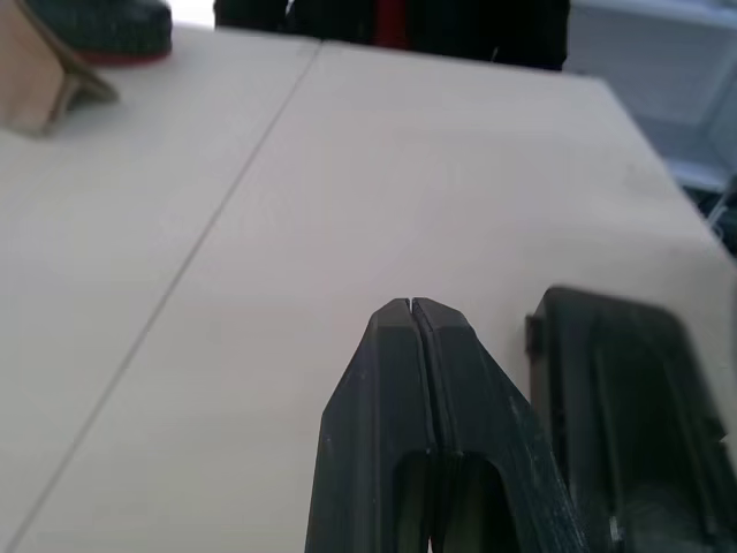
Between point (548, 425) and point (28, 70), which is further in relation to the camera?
point (28, 70)

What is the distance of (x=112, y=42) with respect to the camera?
0.474m

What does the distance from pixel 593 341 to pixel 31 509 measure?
25.7 cm

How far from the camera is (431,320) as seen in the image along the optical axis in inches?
3.05

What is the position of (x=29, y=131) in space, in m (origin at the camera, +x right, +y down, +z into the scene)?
(-0.276, -0.119, 0.364)

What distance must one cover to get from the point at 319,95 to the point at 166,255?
0.269 meters

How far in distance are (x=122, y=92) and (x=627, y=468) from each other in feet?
1.596

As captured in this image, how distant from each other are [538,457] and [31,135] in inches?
17.50

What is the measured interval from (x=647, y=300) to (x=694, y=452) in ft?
0.394

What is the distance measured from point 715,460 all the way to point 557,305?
0.093m

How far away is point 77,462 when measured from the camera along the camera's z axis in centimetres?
18.7

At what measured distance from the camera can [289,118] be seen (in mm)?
421

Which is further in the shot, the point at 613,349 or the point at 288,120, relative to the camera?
the point at 288,120

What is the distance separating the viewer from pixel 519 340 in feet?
0.827

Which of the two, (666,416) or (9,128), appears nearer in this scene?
(666,416)

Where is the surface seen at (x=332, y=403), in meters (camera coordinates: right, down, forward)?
(-0.005, 0.019, 0.067)

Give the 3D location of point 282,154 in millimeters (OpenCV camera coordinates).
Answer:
(-71, -101, 371)

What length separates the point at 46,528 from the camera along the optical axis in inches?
6.72

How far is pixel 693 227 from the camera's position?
36.2cm

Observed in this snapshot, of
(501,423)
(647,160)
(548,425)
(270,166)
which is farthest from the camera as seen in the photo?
(647,160)

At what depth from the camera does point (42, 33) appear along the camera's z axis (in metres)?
0.353

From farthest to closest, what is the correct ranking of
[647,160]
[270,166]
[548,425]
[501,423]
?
[647,160]
[270,166]
[548,425]
[501,423]

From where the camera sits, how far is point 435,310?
3.23 inches
